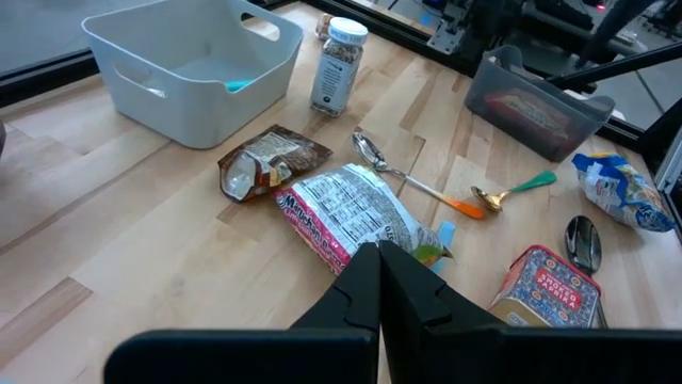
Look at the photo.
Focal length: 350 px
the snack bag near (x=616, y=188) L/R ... right
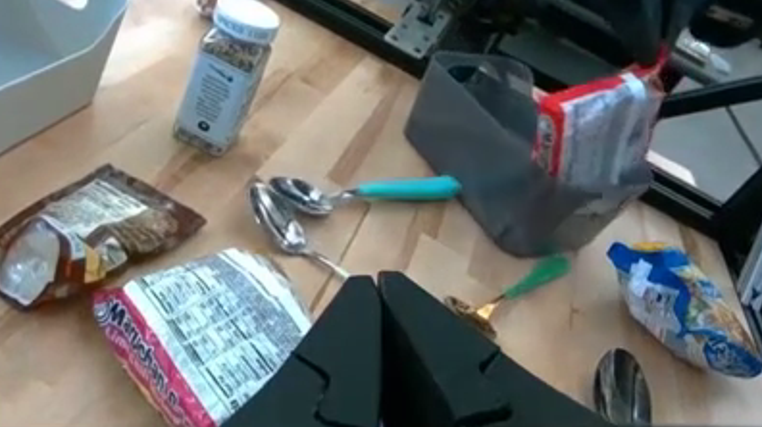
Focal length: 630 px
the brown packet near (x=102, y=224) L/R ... left
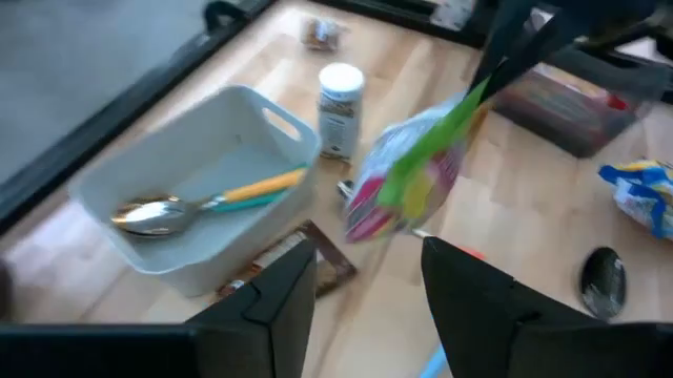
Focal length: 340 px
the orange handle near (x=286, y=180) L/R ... left
